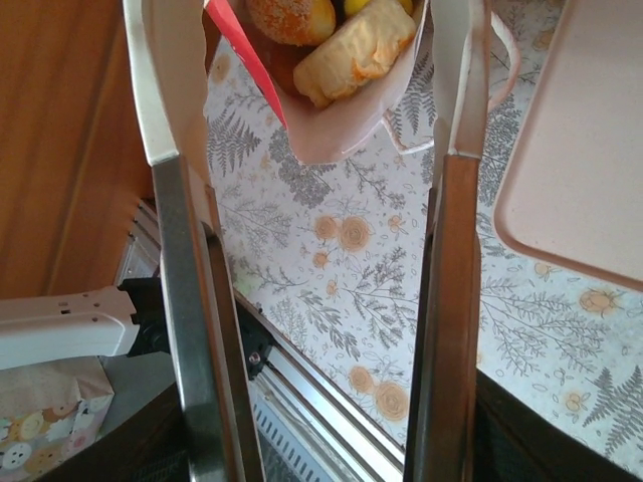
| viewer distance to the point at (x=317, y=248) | 471 millimeters. |
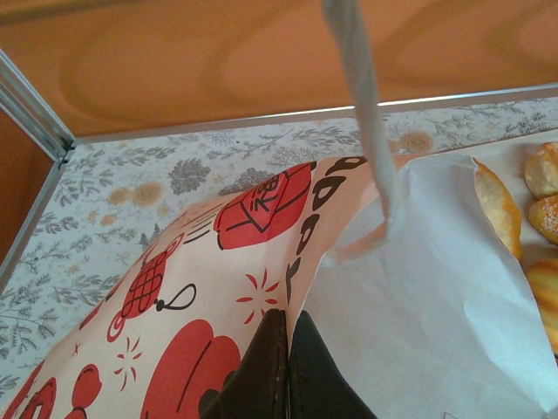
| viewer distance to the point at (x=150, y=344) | 152 millimeters. |
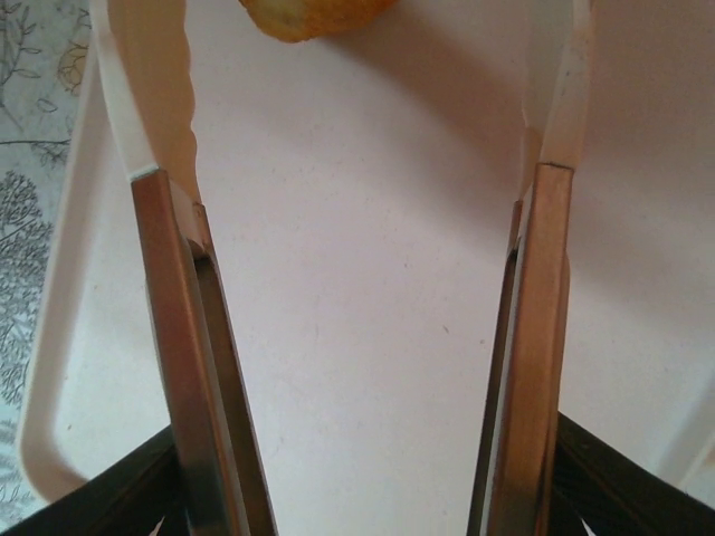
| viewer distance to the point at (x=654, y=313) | 176 millimeters. |
